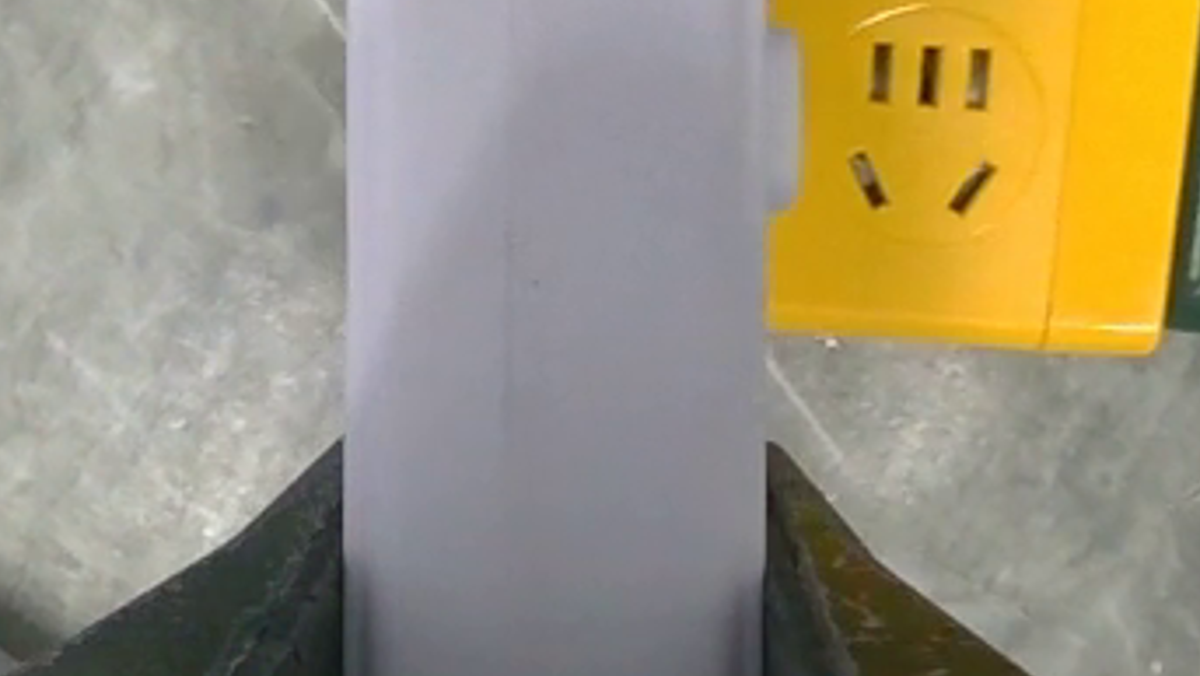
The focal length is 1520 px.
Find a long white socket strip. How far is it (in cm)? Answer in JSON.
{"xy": [554, 541], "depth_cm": 10.5}
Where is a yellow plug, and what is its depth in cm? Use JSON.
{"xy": [995, 19], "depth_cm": 19.5}
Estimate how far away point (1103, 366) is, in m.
0.273
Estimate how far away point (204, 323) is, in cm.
25.8
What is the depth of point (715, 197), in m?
0.105
